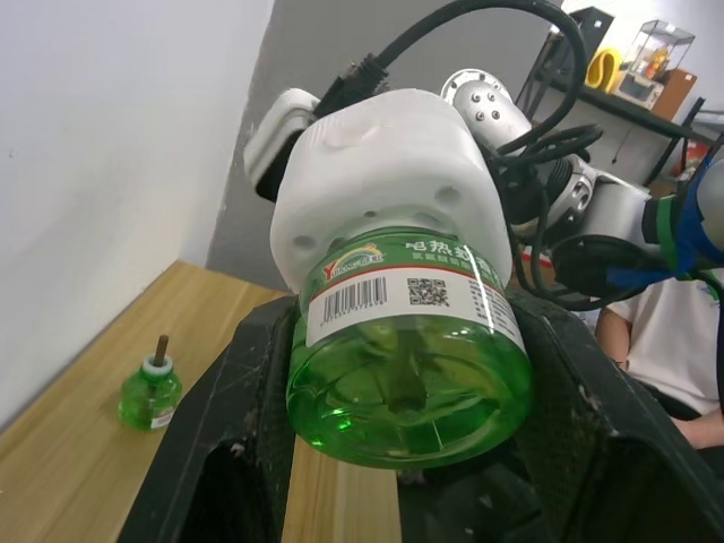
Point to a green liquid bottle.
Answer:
(407, 352)

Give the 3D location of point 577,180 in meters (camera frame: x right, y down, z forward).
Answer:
(0.136, -0.057, 0.281)

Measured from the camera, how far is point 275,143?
0.594 feet

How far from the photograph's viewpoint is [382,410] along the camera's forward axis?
0.071m

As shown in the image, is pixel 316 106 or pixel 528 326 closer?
pixel 528 326

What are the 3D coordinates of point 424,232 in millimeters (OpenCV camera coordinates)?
(11, -7, 83)

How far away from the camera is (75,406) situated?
1.109 ft

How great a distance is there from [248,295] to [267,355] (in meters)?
0.500

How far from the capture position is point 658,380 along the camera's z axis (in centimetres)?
96.9

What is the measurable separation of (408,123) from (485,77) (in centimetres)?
23.7

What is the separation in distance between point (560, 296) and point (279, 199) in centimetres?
27.0

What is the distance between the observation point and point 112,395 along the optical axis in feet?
1.171

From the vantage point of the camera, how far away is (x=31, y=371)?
0.322m

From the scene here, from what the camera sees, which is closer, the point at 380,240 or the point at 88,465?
the point at 380,240

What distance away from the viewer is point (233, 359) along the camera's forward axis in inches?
2.66

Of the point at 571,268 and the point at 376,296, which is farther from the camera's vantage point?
the point at 571,268

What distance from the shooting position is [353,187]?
0.086 metres

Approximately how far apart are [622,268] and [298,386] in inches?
10.95
